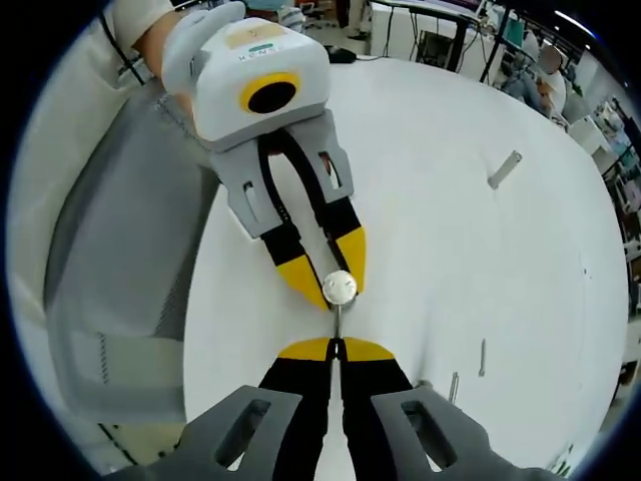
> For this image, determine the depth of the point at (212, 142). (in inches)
3.5
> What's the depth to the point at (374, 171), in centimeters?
21.7
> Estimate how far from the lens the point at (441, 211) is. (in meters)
0.198
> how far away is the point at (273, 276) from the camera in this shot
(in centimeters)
18.5
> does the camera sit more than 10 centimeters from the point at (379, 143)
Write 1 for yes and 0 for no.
1
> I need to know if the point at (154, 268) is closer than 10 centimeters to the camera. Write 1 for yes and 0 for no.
0
